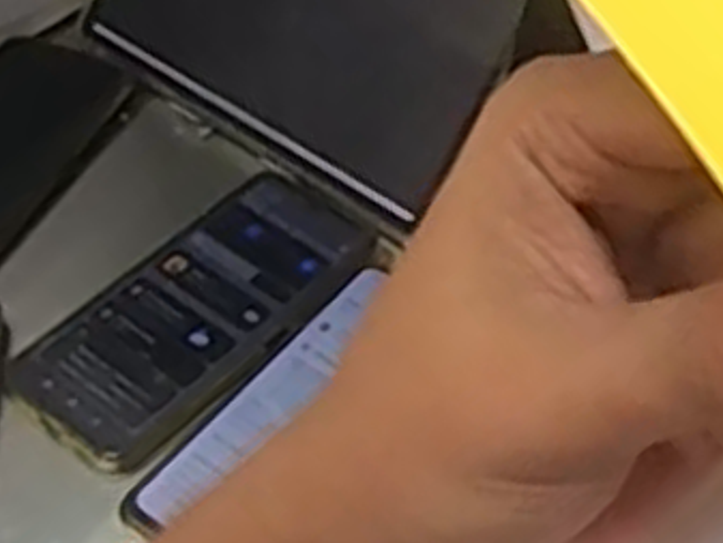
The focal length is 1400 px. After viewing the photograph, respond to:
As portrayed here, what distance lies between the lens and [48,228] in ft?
2.346

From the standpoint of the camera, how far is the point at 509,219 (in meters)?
0.233

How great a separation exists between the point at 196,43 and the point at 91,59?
5.8 centimetres

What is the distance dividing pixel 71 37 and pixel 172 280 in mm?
211

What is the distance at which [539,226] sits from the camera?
0.232 m

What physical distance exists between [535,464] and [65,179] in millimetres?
552

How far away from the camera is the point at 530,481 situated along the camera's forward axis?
223 millimetres

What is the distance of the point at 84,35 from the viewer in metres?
0.797

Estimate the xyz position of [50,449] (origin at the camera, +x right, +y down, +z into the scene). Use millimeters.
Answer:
(-134, 77, 617)

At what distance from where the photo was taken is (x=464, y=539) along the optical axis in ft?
0.772

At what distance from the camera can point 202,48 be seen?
0.790 meters

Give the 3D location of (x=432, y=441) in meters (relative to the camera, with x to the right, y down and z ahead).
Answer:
(0.012, 0.028, 0.231)

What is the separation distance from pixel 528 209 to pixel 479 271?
1.3 cm

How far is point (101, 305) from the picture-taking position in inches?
25.73

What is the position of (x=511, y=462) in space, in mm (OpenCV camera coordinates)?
(24, 30, 222)

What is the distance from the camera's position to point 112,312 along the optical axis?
65.2 centimetres
